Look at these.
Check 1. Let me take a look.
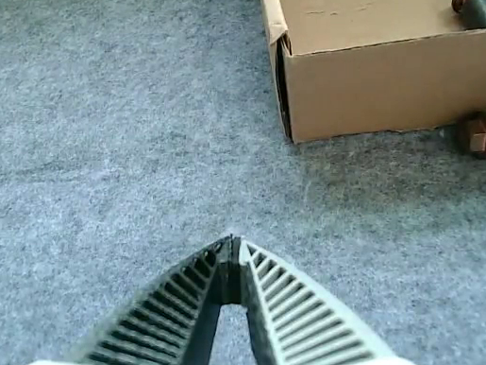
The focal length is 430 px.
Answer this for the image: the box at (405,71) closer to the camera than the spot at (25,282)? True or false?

true

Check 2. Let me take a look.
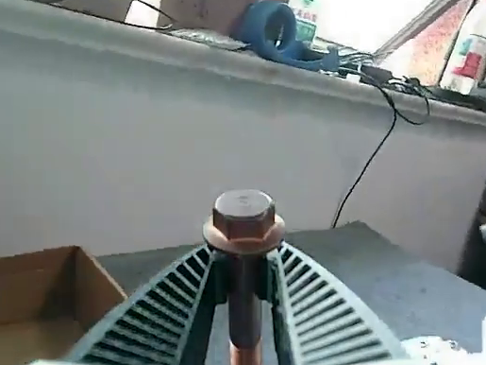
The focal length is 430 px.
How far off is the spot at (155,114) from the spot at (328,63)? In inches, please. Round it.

Going straight from the spot at (328,63) to the spot at (155,114) covers 10 in.

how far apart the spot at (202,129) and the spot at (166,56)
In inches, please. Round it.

The distance of the spot at (202,129) from the spot at (166,56) is about 4 in.

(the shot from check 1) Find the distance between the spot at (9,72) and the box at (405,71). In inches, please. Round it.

The estimated distance from the box at (405,71) to the spot at (9,72) is 9 in.

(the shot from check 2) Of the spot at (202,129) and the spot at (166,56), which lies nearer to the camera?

Of the spot at (166,56) and the spot at (202,129), the one nearer the lens is the spot at (166,56).

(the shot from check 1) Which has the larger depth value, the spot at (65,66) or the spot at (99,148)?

Of the two, the spot at (65,66) and the spot at (99,148), the farther is the spot at (65,66).

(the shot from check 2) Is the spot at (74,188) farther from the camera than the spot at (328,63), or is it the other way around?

Of the spot at (74,188) and the spot at (328,63), the one with the larger depth is the spot at (328,63).

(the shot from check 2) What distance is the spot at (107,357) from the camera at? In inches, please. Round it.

The spot at (107,357) sits 3 in from the camera.

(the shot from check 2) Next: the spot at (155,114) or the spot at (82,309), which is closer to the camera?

Of the two, the spot at (155,114) and the spot at (82,309), the one nearest the camera is the spot at (82,309).

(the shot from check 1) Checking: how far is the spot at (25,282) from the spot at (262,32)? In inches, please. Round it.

The spot at (25,282) and the spot at (262,32) are 7 in apart.

